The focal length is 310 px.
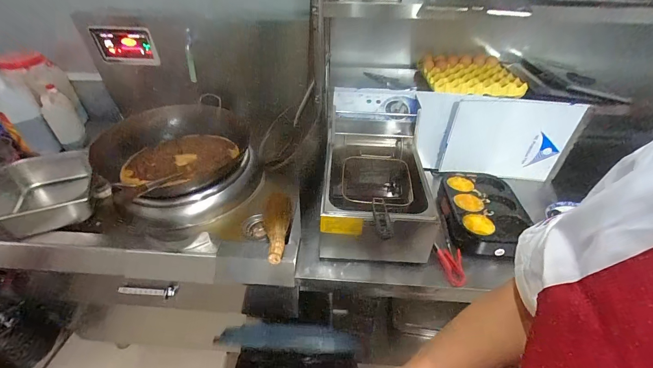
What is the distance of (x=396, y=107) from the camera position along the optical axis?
1.013m

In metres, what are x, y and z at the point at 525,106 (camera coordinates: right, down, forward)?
(0.637, -0.247, 1.004)

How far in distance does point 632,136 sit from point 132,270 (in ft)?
5.314

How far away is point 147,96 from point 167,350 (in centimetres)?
110.6

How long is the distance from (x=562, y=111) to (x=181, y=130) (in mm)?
1336

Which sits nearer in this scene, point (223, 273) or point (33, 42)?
point (223, 273)

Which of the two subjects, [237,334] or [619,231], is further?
[237,334]

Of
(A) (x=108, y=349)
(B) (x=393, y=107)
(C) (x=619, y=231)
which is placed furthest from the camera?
(A) (x=108, y=349)

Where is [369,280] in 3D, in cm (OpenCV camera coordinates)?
(11.2, 24.8, 80.8)

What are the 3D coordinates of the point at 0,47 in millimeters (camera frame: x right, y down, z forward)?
(-1239, -518, 1192)

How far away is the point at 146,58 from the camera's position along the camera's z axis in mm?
1239

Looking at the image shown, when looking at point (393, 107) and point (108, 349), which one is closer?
point (393, 107)

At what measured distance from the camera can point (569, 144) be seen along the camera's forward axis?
40.84 inches

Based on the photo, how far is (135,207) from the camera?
97.3 centimetres

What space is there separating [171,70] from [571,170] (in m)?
1.586

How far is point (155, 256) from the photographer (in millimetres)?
860

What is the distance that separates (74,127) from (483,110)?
1.517m

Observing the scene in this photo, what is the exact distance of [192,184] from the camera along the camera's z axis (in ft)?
3.465

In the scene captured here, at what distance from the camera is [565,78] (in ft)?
4.014

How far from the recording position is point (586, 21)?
1080 millimetres

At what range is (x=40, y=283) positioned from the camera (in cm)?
113.2

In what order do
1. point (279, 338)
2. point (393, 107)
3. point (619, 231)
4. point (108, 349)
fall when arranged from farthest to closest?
point (108, 349) > point (393, 107) > point (279, 338) > point (619, 231)

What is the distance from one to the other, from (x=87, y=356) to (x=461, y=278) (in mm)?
1488
